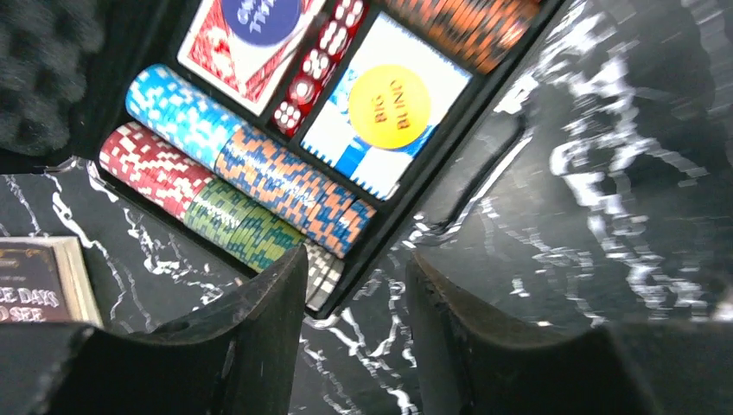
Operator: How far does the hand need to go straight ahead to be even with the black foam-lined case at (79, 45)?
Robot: 13.3 cm in the pointing direction.
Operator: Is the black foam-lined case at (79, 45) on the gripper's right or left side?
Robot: Left, I think.
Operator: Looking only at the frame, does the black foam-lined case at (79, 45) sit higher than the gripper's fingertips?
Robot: Yes.
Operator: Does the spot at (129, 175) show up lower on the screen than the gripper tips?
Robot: No.
